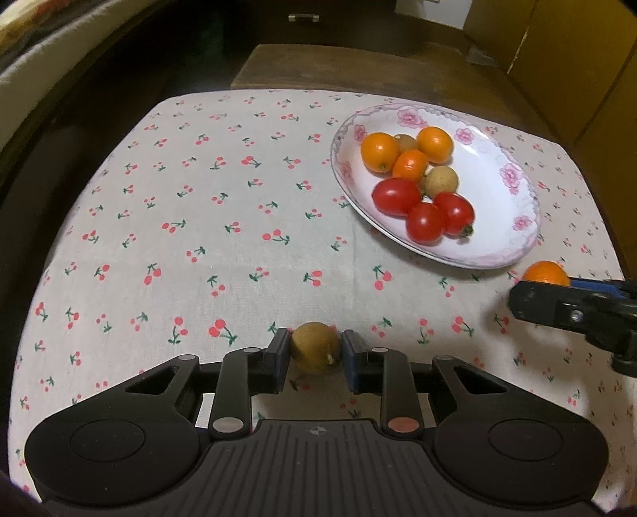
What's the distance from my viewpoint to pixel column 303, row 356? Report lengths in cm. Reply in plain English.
Pixel column 303, row 356 sits 14.2 cm from the camera.
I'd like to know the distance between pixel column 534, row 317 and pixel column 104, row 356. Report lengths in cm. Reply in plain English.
Pixel column 534, row 317 and pixel column 104, row 356 sit about 25.1 cm from each other.
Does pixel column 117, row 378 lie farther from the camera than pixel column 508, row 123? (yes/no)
no
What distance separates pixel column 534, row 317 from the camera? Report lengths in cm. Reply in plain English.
Along the camera's viewing axis, pixel column 534, row 317 is 10.8 cm out.
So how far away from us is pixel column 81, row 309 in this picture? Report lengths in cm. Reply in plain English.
The camera is separated from pixel column 81, row 309 by 16.8 cm.
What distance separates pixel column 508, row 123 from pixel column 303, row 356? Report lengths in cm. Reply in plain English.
Pixel column 303, row 356 lies at a distance from pixel column 508, row 123 of about 103.6 cm.
